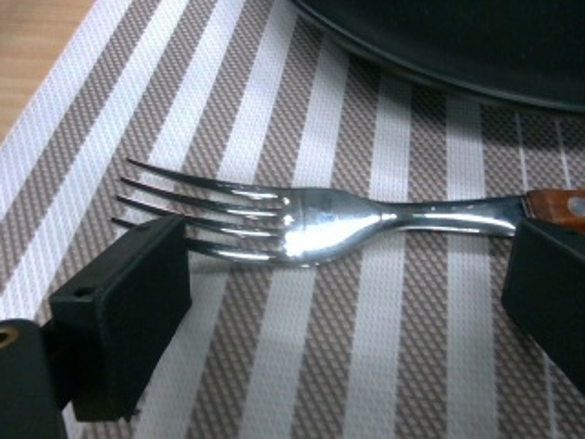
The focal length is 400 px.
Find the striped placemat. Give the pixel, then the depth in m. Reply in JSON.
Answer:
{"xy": [395, 364], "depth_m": 0.093}

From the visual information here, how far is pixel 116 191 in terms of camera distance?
0.12 metres

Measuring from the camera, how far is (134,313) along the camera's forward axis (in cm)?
6.9

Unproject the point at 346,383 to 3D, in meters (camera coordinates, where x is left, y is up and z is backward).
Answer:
(-0.013, -0.038, -0.092)

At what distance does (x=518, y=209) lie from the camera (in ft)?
0.35

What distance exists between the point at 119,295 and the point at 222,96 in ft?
0.29

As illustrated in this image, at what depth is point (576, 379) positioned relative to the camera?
0.224 ft

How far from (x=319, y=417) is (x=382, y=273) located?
38mm

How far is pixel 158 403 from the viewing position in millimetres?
92

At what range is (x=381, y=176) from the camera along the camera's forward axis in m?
0.12

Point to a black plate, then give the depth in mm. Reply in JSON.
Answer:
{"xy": [512, 55], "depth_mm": 128}

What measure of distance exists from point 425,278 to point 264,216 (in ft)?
0.15

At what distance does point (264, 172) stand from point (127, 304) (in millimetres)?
63

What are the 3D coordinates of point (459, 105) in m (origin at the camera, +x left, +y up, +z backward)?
(-0.056, 0.038, -0.131)

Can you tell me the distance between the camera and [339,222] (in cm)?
10.7

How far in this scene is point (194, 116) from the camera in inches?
5.19

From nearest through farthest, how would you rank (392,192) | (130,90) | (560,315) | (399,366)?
(560,315), (399,366), (392,192), (130,90)

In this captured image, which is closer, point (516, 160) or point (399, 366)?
point (399, 366)

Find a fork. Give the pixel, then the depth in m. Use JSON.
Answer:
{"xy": [322, 224], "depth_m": 0.108}

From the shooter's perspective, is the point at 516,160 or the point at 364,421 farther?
the point at 516,160
